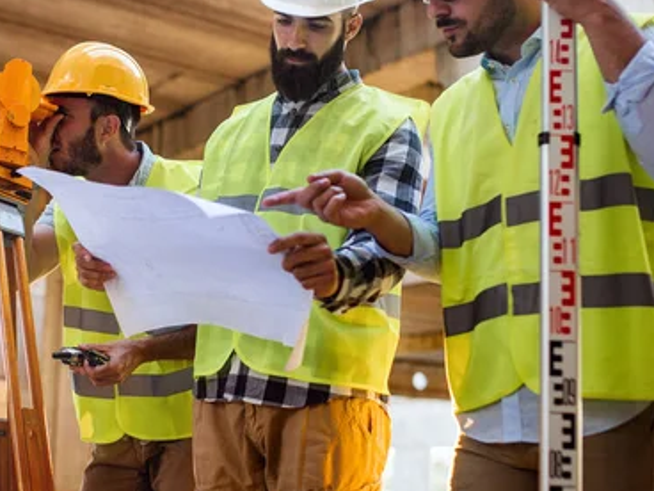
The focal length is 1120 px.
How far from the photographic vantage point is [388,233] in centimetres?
204

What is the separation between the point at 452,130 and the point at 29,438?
1.08 meters

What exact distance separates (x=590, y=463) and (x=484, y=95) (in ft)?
2.37

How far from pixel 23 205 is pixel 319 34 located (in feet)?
2.61

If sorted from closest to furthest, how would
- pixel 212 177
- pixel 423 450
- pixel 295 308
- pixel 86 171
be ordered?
1. pixel 295 308
2. pixel 212 177
3. pixel 86 171
4. pixel 423 450

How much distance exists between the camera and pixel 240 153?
2571mm

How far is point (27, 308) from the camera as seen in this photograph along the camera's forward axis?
94.2 inches

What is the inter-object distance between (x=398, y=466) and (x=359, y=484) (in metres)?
27.1

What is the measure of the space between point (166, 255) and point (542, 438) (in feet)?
2.83

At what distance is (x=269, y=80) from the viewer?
9216mm

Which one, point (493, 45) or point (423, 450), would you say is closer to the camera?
point (493, 45)

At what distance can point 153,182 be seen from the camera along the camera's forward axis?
3251mm

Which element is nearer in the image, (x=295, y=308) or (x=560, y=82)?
(x=560, y=82)

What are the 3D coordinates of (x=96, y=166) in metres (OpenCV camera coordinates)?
(-0.67, -0.23, 3.21)

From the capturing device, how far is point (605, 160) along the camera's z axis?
6.07 ft

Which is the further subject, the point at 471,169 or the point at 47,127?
the point at 47,127

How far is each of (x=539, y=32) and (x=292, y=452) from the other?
94cm

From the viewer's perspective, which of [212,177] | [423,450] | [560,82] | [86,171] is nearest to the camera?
[560,82]

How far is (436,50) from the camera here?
7.65 metres

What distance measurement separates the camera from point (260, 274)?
203 cm

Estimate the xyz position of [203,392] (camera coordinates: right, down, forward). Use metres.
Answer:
(-0.27, 0.32, 2.42)

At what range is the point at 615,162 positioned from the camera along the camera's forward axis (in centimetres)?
184

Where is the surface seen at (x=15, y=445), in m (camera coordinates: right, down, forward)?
(-0.63, 0.41, 2.26)
